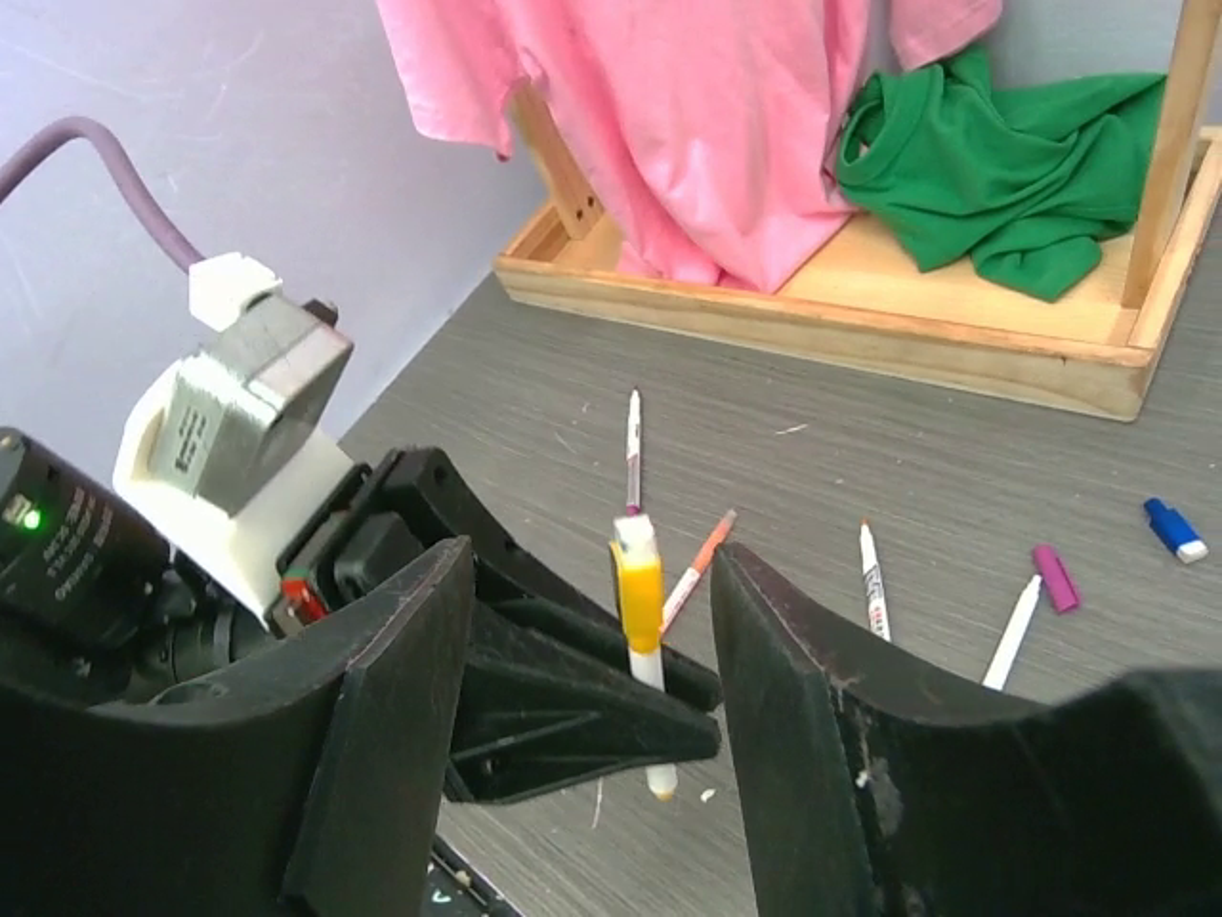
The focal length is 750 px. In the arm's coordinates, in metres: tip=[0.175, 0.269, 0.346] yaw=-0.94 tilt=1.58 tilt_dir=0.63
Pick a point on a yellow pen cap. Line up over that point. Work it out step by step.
Yellow pen cap: pixel (634, 549)
Spot straight below the gripper: (714, 728)
Offset right in the picture ≈ -0.003 m
Offset up in the picture ≈ 0.025 m
Picture right, in the arm's axes = (cos(yaw), sin(yaw)) = (cos(-0.94), sin(-0.94)) = (0.590, -0.808)
Picture up, in the arm's axes = (-sin(yaw), cos(yaw)) = (0.808, 0.590)
Move = offset right · picture right + offset up · picture up = -0.003 · (0.590, -0.808) + 0.025 · (0.808, 0.590) = (0.018, 0.017) m
Goal = tip + move = (0.175, 0.269) + (0.018, 0.017) = (0.193, 0.286) m
Length of the move = √(0.018² + 0.017²) = 0.025 m
Lined up before moving (within 0.02 m)? 0.025 ≥ 0.02, so no
